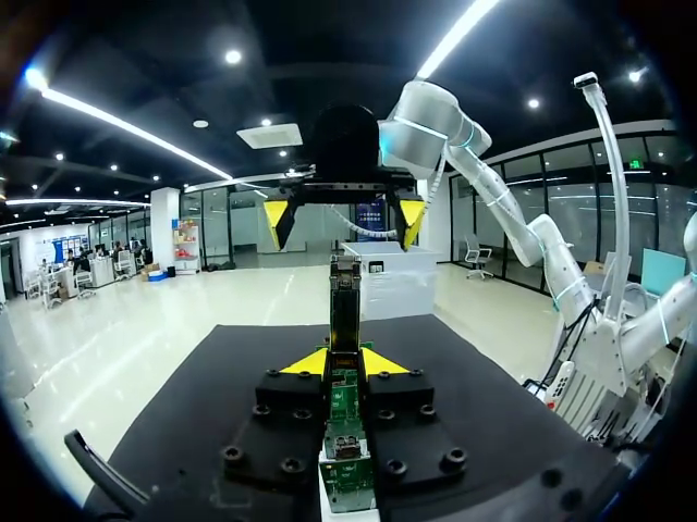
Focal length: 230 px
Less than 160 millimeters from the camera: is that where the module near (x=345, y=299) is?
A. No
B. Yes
B.
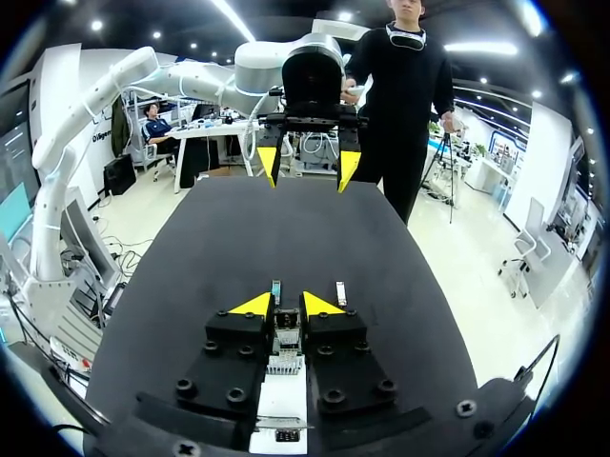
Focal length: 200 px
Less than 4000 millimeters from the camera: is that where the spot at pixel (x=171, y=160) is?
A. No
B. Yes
B.
